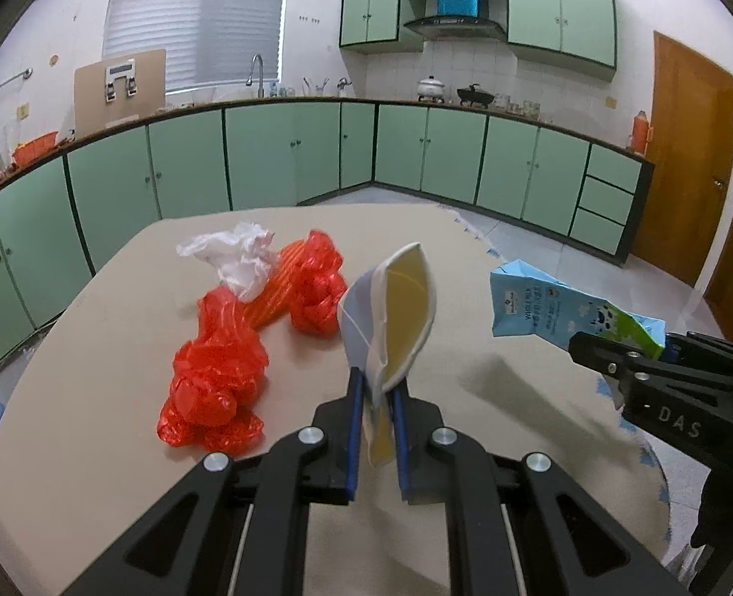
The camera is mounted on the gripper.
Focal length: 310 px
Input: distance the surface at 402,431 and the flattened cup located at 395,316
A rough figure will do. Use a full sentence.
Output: The straight-line distance between the surface at 402,431 and the flattened cup located at 395,316 is 37 mm.
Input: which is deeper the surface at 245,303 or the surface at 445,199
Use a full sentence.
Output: Between the surface at 445,199 and the surface at 245,303, the one that lies farther from the camera is the surface at 445,199.
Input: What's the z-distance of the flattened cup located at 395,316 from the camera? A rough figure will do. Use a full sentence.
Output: The estimated depth of the flattened cup located at 395,316 from the camera is 101 mm.
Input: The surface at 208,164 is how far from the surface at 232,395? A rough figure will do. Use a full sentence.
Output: The distance of the surface at 232,395 from the surface at 208,164 is about 1618 mm.
